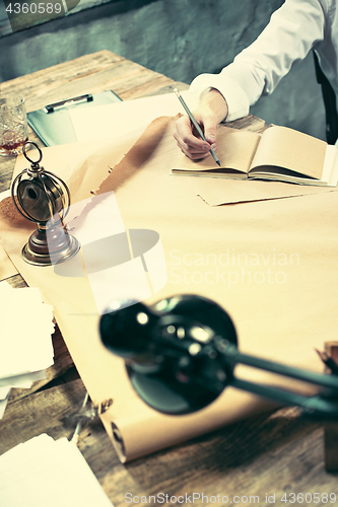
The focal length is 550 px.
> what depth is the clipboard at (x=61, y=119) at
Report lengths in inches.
I'd say 47.3 in.
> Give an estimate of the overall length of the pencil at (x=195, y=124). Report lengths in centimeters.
It's about 16.8 cm long.
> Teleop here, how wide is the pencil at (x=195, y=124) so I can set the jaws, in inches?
0.3 in or so.
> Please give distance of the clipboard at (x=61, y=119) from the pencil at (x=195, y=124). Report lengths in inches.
About 13.8 in, straight-line.
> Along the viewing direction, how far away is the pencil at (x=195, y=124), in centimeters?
Estimated at 100.3 cm.
